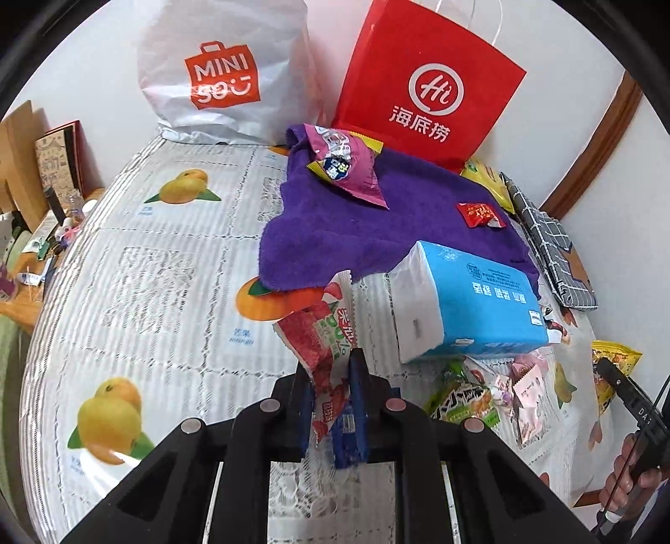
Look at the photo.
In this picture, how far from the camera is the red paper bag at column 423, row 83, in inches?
9.9 in
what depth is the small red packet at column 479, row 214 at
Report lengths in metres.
0.333 m
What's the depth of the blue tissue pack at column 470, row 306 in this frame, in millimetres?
167 mm
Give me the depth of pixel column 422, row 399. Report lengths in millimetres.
181 mm
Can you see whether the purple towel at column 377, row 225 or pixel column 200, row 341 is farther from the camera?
the purple towel at column 377, row 225
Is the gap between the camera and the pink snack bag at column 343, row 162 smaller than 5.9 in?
no
